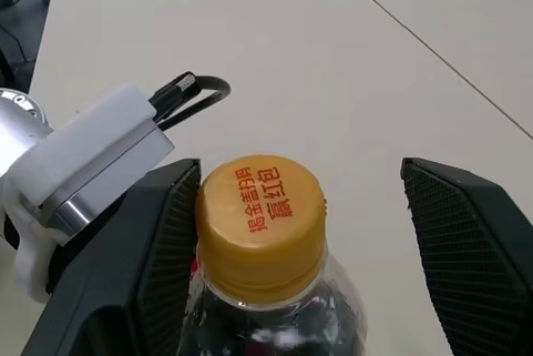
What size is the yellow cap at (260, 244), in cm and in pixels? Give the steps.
Physical span ≈ 3.1 cm
Opposite edges: (260, 155), (260, 302)
Span in the image = 302 − 155 = 147 px
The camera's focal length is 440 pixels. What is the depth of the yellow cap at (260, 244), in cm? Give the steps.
Depth = focal length × physical span ÷ span in the image = 440 × 3.1 ÷ 147 = 9.3 cm
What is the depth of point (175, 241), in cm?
7.7
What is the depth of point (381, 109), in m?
0.365
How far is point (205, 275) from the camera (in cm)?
9.9
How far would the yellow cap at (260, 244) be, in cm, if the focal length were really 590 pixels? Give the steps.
Depth = focal length × physical span ÷ span in the image = 590 × 3.1 ÷ 147 = 12.4 cm
